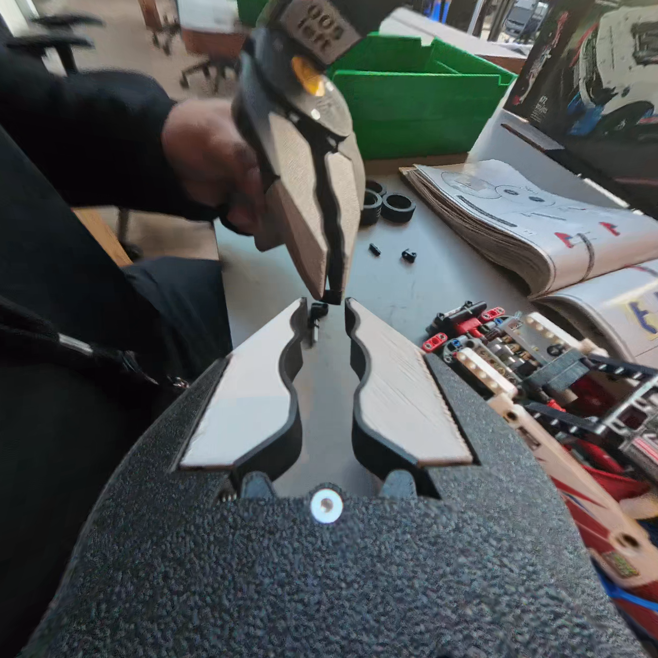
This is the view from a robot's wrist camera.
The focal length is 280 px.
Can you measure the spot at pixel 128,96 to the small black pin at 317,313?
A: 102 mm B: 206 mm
B
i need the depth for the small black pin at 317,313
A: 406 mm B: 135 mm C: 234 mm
C
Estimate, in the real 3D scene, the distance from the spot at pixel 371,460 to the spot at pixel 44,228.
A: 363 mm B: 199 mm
B
